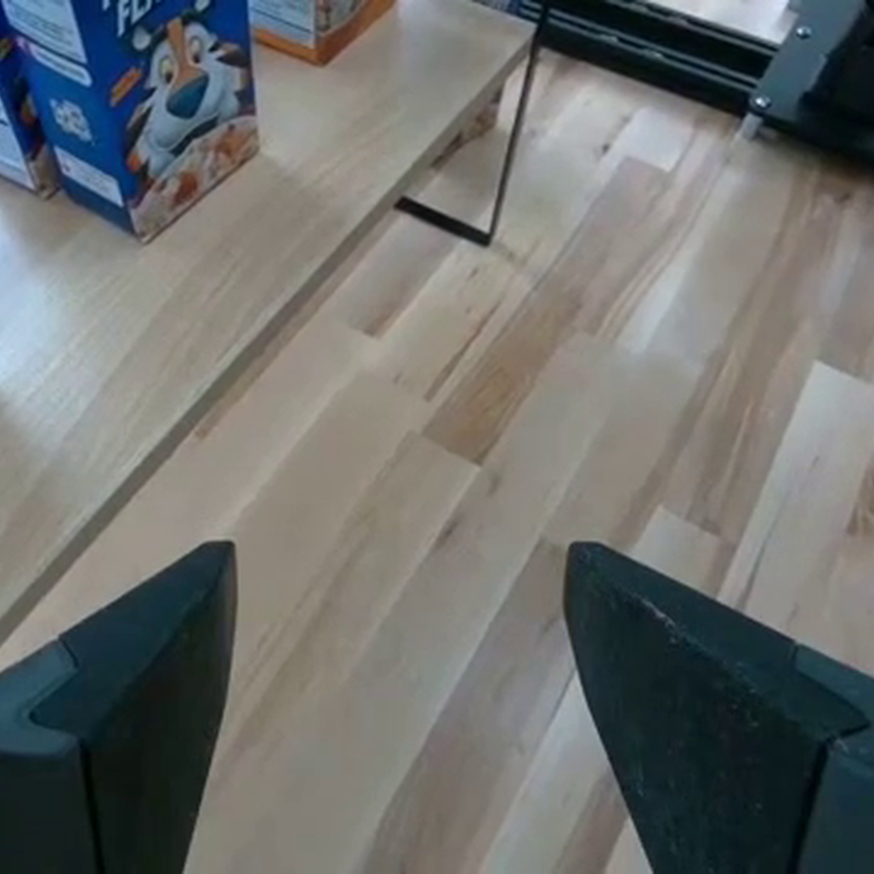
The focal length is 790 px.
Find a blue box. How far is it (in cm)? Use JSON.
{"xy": [137, 61], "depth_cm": 25.2}
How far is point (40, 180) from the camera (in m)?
0.310
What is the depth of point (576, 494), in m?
0.417
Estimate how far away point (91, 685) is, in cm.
6.6
